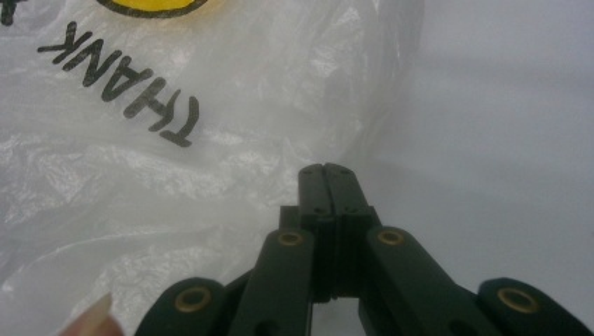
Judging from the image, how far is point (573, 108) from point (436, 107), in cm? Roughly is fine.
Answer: approx 6 centimetres
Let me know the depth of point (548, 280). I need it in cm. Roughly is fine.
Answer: About 12 centimetres.
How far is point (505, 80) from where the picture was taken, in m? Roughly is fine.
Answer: Somewhere near 0.15 metres.
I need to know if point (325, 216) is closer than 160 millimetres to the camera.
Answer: Yes
